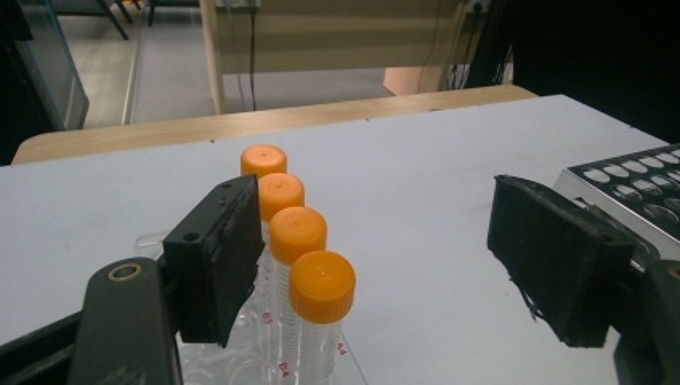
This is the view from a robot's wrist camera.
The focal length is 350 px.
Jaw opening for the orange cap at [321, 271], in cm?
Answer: 2.0 cm
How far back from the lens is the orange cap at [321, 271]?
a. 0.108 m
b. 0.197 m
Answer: a
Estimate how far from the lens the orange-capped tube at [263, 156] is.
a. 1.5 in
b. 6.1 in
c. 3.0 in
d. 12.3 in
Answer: b
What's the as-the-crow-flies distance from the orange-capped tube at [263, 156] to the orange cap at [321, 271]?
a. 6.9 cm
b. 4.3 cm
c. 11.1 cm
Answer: a
